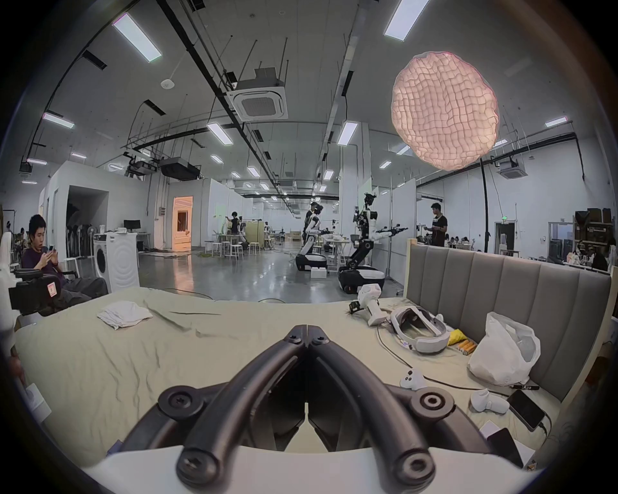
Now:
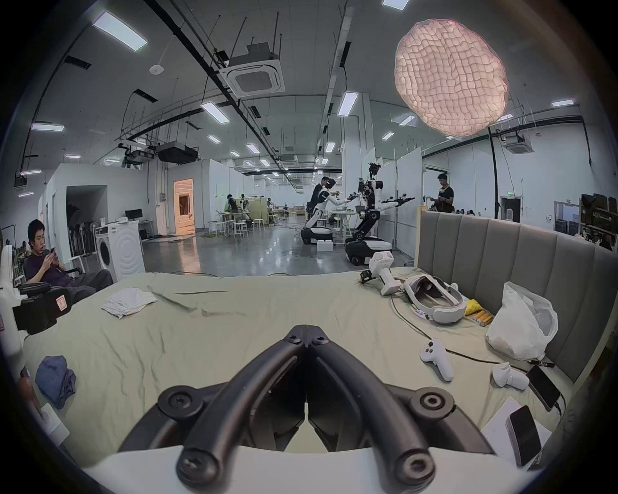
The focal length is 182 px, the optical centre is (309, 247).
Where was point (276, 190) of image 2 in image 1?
[274, 214]
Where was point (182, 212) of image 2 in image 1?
[179, 228]
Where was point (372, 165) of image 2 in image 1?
[367, 195]
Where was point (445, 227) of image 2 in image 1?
[433, 260]
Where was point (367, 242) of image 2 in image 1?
[360, 271]
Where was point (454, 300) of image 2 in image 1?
[437, 331]
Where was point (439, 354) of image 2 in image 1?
[418, 382]
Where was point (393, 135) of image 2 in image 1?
[390, 164]
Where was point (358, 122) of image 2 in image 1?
[357, 150]
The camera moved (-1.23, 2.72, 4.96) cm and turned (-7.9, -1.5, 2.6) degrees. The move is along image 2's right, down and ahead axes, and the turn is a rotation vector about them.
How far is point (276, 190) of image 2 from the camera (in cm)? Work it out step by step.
Same point in image 1: (274, 214)
Lens distortion: small
With the camera's turn undone = (274, 214) rotated by (7.9, 1.5, -2.6) degrees = (276, 189)
Parallax in y = 189 - 190 = -1 px, too small to triangulate
Depth by eye ≈ 653.7 cm
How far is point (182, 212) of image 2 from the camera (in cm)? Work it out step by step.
Same point in image 1: (179, 228)
Lens distortion: too large to triangulate
Depth by eye ≈ 629.9 cm
